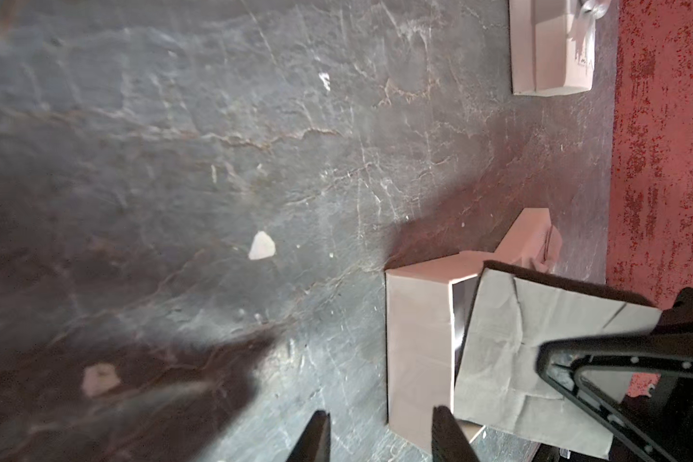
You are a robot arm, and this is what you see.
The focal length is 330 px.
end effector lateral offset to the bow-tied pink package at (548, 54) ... Right 10.8 cm
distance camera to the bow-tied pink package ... 21.0 cm
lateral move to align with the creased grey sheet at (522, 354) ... Right 6.0 cm
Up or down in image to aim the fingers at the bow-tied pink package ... Up
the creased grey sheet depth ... 13.9 cm
